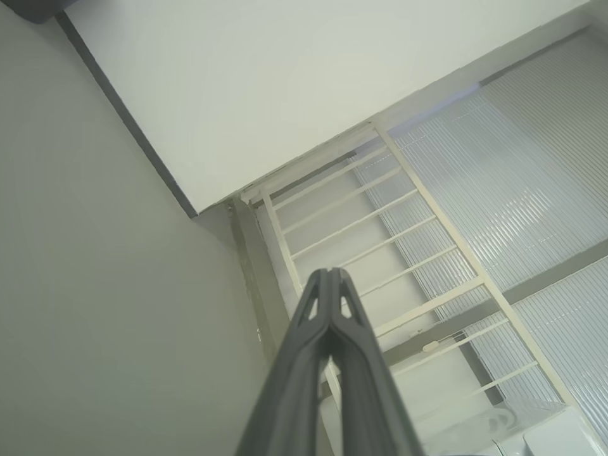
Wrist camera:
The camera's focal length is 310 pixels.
Depth reading at the white railing at <426, 194>, in cm?
149 centimeters

Camera-to-point at <255, 288> range, in cm?
156 centimeters

How far away from the viewer does the point at <605, 56> sit, in cm?
160 centimeters

What's the spatial distance between the point at <605, 56> and the white railing at <426, 194>, in cm?
146 centimeters

What's the distance from my viewpoint to the point at <486, 187>, in cm?
154 centimeters

Quick one: depth of the point at <314, 230>, in cm?
172 centimeters

